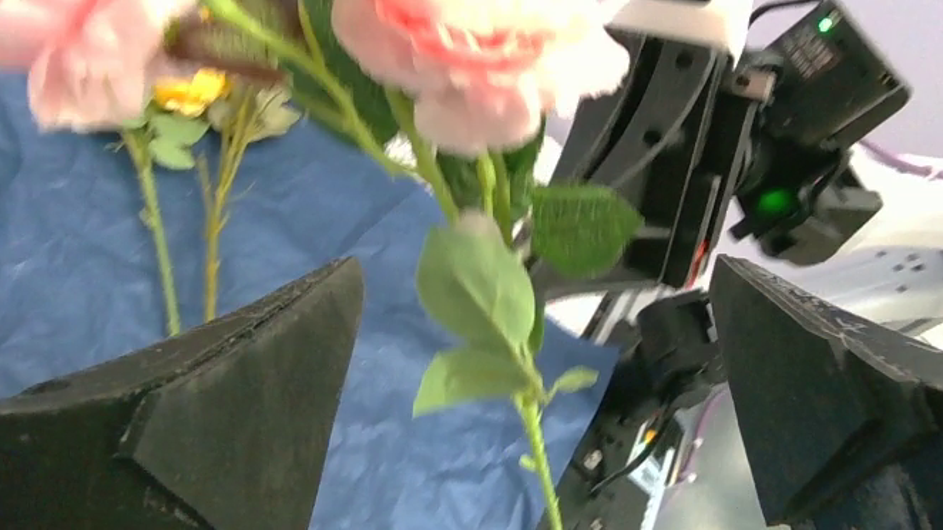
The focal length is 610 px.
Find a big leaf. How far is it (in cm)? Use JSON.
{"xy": [475, 284], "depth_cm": 18.1}
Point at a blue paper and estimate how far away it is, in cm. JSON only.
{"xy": [51, 298], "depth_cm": 38.1}
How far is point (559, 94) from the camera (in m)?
0.145
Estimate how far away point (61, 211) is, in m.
0.418
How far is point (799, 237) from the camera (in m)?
0.346
